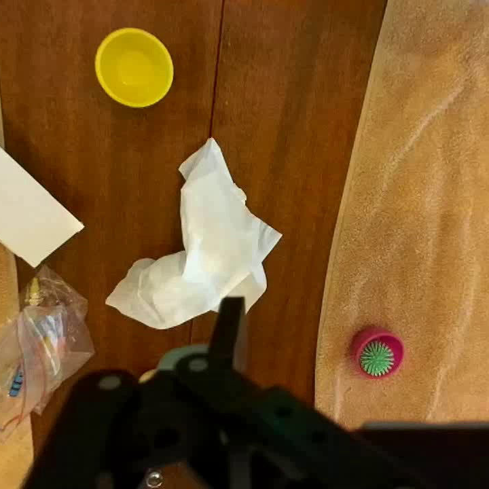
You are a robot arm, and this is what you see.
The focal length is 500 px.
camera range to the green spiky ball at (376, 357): 55.9 cm.
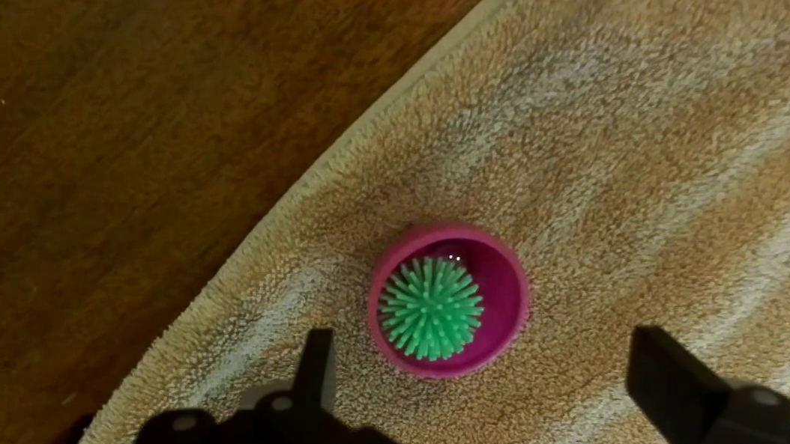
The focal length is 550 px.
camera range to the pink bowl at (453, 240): 19.8 cm.
